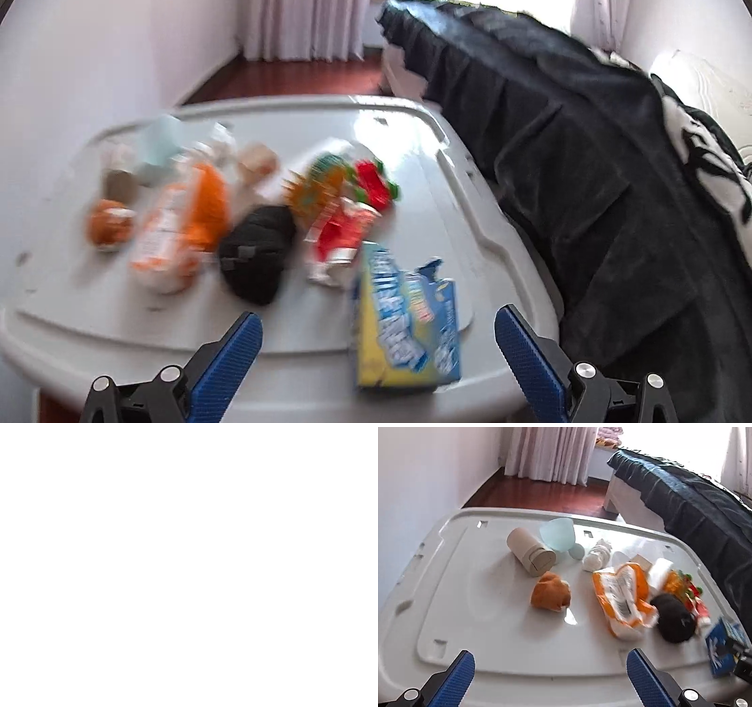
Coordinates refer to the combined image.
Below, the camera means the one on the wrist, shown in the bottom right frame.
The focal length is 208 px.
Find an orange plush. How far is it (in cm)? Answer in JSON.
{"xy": [550, 594], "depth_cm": 25.4}
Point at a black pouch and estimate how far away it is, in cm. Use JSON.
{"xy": [673, 620], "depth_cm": 24.2}
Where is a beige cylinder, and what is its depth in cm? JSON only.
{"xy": [532, 551], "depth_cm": 28.9}
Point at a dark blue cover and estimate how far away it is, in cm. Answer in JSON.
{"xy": [719, 521], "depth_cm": 41.4}
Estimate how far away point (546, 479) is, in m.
1.77
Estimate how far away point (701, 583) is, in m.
0.39
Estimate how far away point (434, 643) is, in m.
0.21
